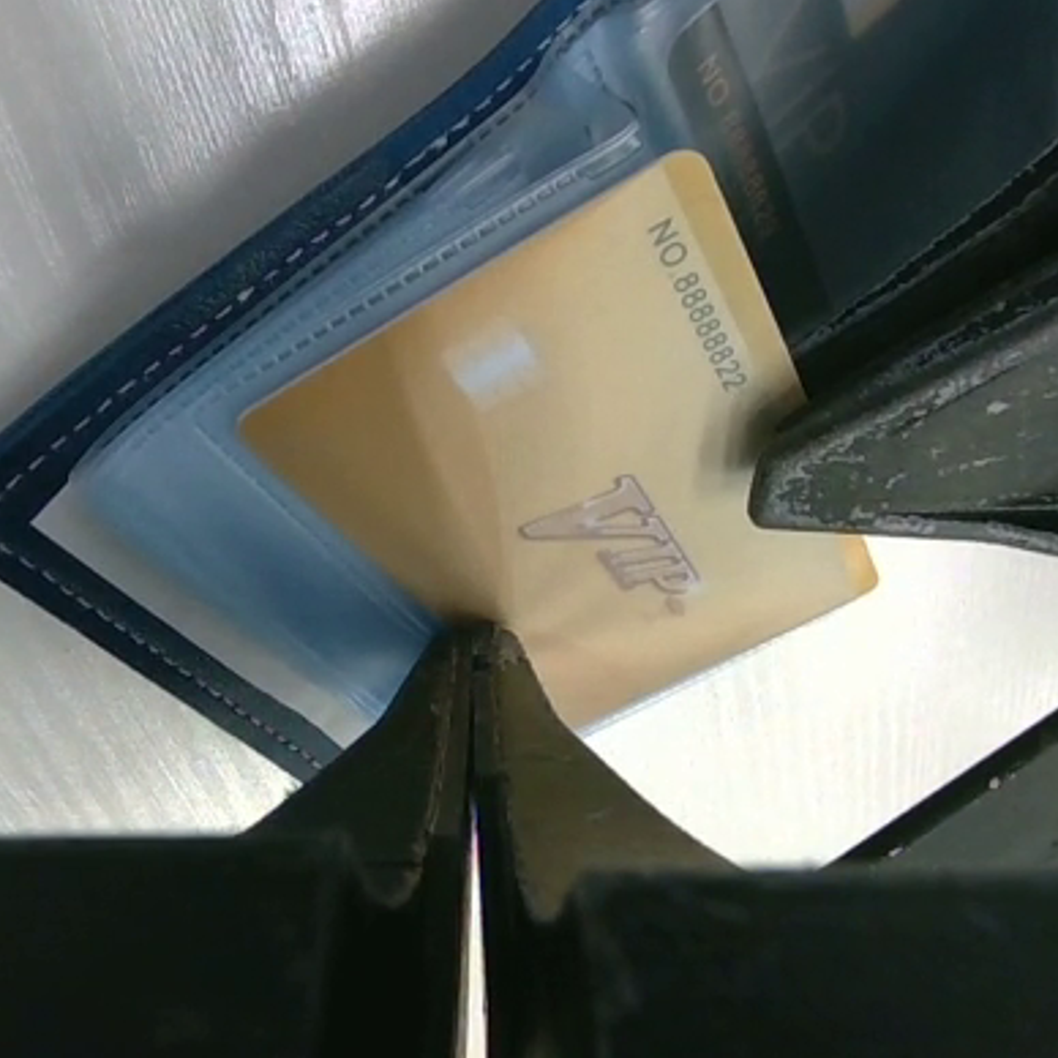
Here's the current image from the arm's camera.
**Determine the physical width of the gold card. Round it.**
0.05m.

**For this image, determine the depth of the card holder at column 121, row 505. Round it.**
0.11m.

